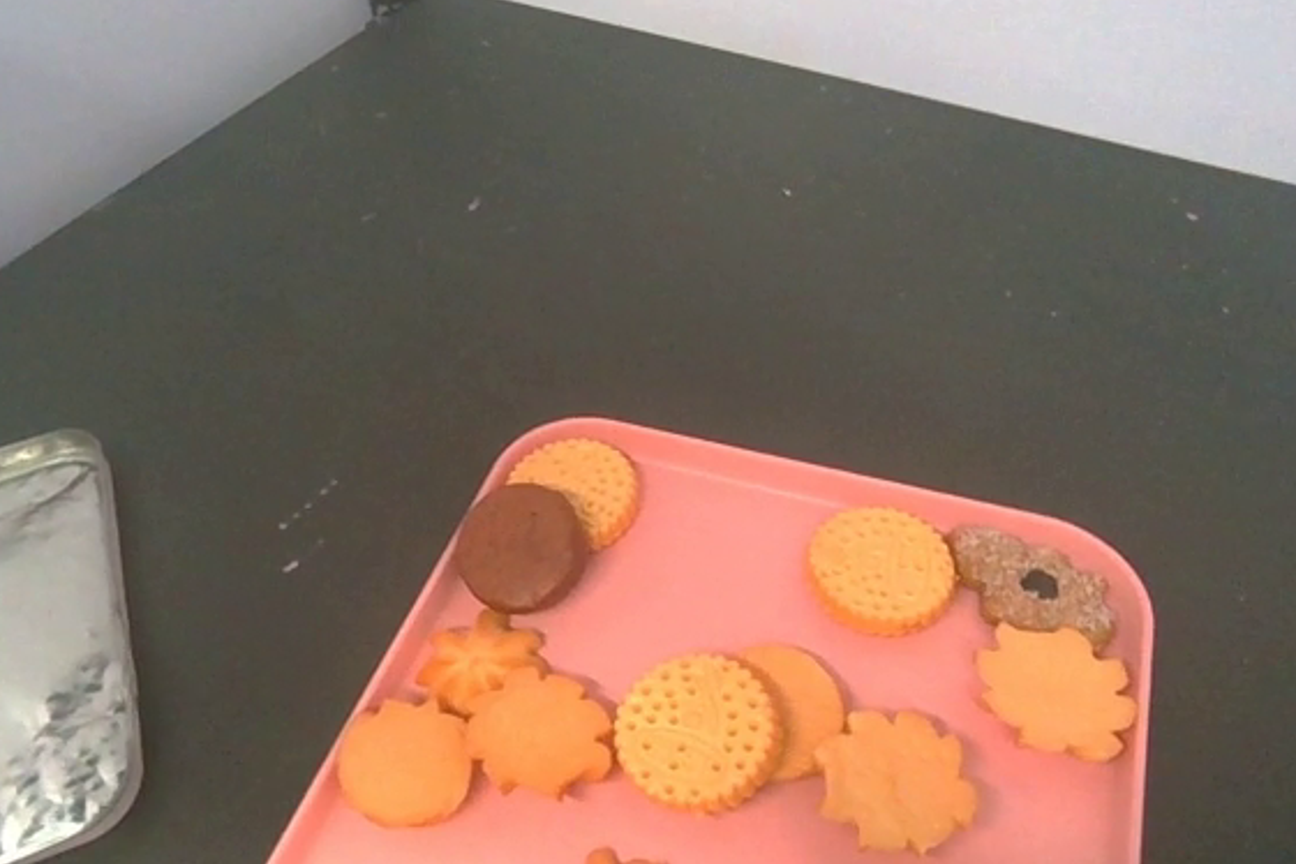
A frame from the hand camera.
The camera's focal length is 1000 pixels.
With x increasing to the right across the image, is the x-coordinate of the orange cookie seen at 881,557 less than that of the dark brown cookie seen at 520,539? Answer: No.
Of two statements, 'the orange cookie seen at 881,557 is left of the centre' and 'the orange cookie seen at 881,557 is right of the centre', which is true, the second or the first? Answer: The second.
